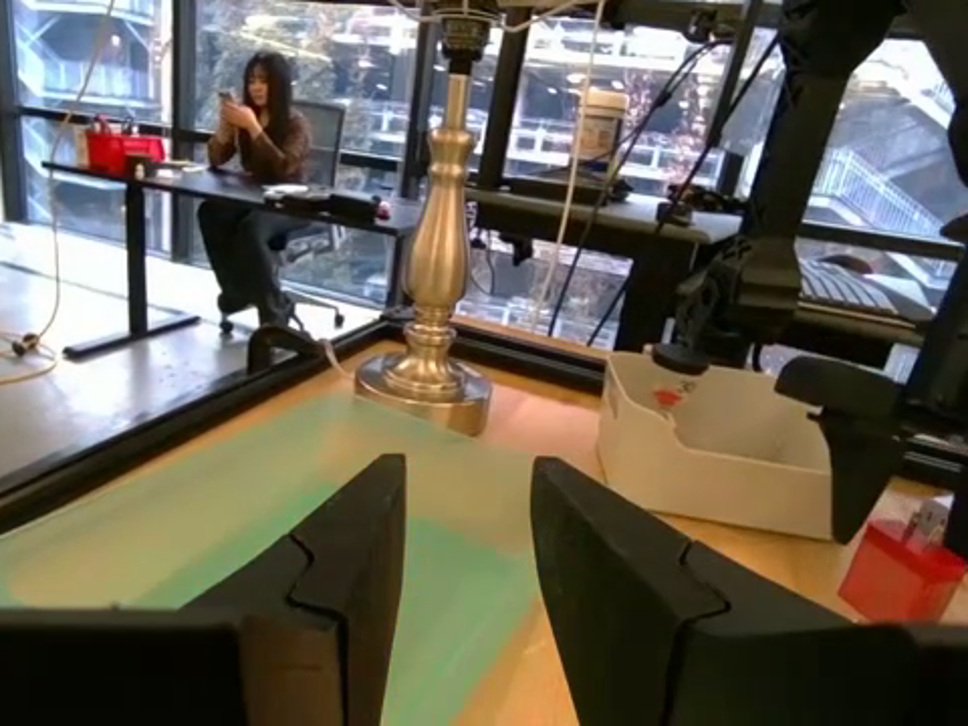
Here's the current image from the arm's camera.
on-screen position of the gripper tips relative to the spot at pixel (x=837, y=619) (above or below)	above
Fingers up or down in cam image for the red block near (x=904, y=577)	down
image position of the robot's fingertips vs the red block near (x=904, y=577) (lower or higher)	higher
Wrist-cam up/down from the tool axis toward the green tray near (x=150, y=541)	down
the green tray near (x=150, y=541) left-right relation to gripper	left
